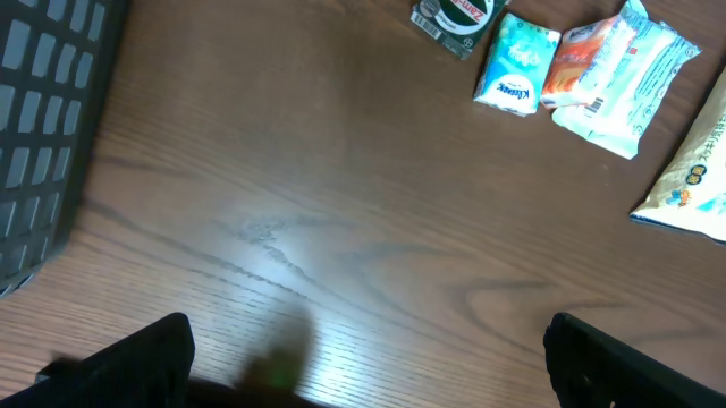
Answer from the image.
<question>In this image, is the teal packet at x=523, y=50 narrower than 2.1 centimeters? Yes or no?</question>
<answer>No.</answer>
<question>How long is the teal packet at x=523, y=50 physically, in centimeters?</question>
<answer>7.5 centimeters.</answer>
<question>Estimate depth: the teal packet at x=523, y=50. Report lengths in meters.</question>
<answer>0.317 meters.</answer>
